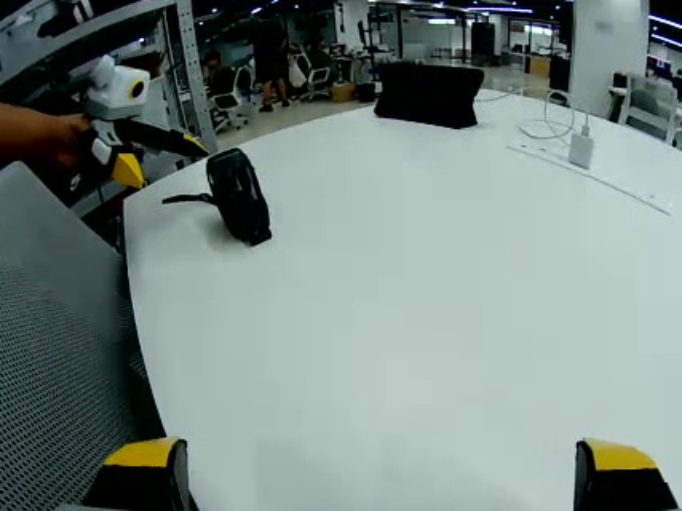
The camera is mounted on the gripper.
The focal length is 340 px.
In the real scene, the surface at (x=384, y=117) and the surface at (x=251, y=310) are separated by 61 cm, point to point.
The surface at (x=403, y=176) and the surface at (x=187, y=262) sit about 29 cm from each other.
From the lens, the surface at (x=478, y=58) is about 504 cm away.
